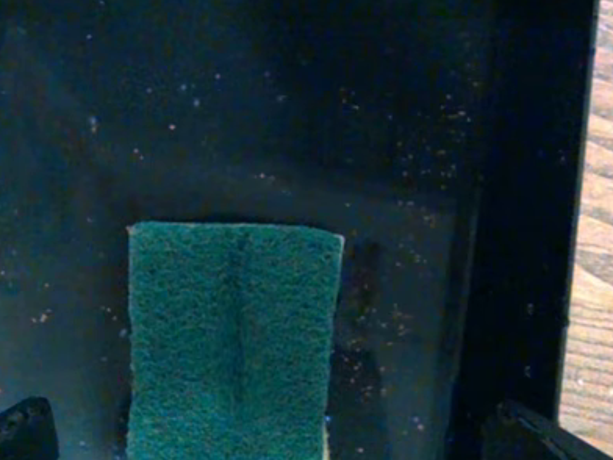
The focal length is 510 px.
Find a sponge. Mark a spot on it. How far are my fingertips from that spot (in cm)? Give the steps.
Where the fingertips would meet: at (266, 427), depth: about 9.5 cm
Sponge: at (233, 283), depth: about 13.6 cm
Forward = object depth - fingertip depth = 13.6 - 9.5 = 4.1 cm
Right of the fingertips: about -0.9 cm
Down from the fingertips: about -2.4 cm
Distance = sqrt(forward^2 + right^2 + down^2) = sqrt(4.1^2 + (-0.9)^2 + (-2.4)^2) = 4.8 cm
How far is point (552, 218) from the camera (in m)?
0.122
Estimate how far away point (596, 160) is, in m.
0.161
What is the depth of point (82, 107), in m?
0.155
